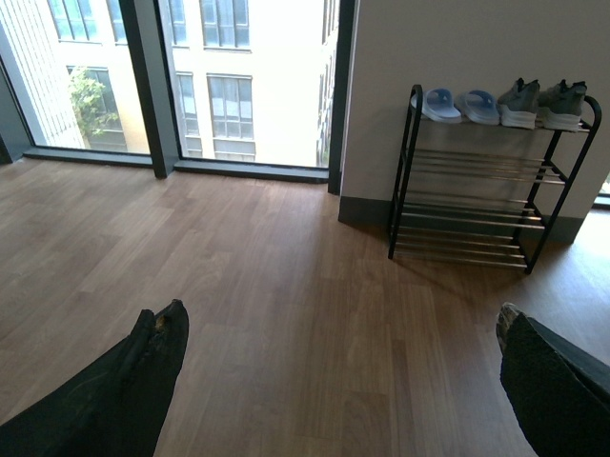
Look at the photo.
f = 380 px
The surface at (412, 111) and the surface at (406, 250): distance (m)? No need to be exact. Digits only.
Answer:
0.45
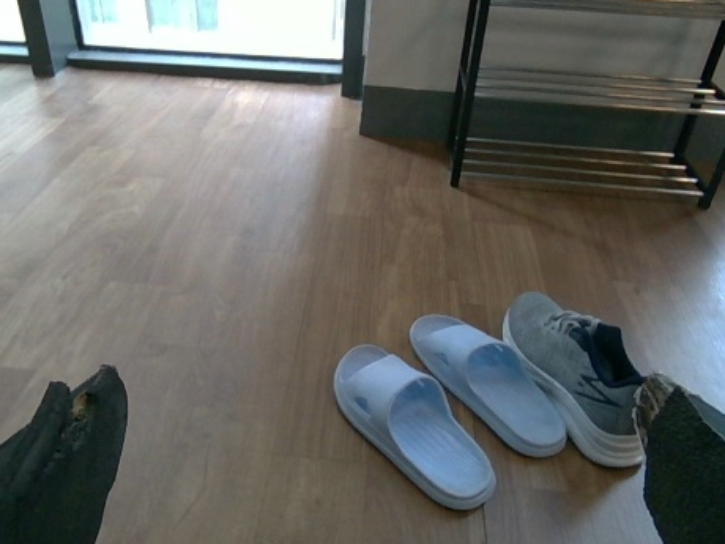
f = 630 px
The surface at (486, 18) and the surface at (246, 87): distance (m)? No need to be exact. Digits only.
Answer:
0.75
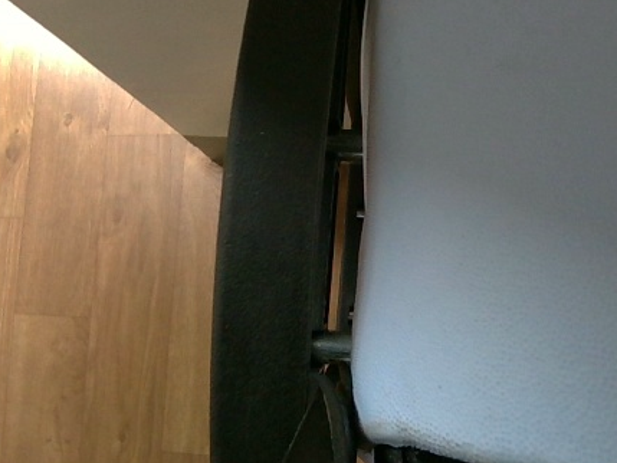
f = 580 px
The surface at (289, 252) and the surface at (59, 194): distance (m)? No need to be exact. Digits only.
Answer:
0.70
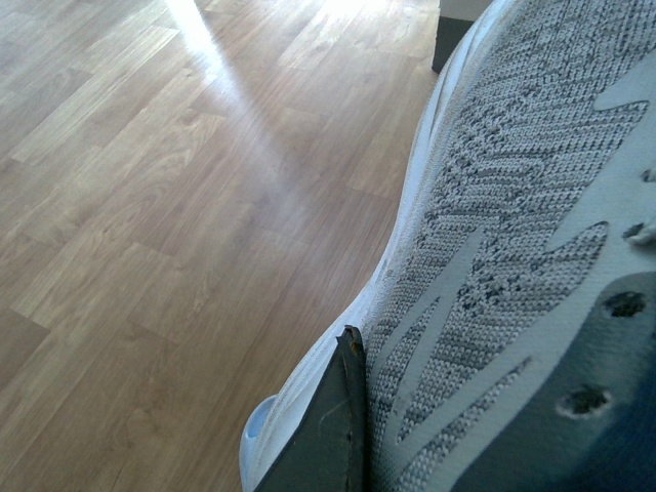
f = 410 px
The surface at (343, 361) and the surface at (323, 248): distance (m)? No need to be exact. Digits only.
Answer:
0.53
